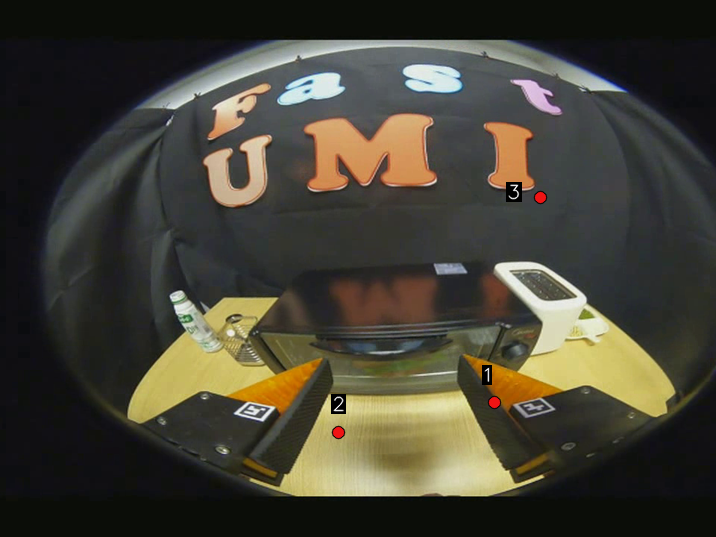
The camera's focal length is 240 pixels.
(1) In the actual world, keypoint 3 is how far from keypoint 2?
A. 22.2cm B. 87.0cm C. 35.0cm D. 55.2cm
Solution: B. 87.0cm
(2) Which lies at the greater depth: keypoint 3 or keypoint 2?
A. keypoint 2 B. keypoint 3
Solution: B. keypoint 3
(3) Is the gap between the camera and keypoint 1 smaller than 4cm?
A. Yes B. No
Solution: B. No
